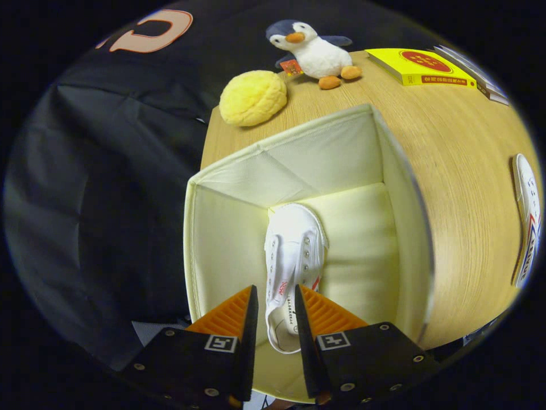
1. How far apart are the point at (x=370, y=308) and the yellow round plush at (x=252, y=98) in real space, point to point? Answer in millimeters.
443mm
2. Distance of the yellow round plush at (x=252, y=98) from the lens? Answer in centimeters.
30.3cm
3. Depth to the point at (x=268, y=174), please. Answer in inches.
7.8in
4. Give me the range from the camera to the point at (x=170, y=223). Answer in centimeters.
74.9cm
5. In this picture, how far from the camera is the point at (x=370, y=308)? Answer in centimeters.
18.7cm
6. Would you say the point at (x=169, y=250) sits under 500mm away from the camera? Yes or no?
no
